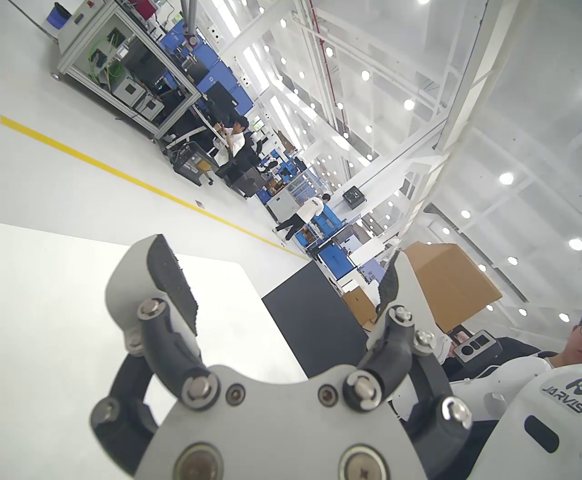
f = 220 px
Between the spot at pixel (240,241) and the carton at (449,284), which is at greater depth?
the spot at pixel (240,241)
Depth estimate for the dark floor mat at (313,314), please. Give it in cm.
136 centimetres
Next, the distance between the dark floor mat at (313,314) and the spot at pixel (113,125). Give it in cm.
279 centimetres
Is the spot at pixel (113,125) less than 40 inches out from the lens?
no
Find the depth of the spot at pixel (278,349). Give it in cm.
80 centimetres
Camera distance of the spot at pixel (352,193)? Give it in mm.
5426 millimetres
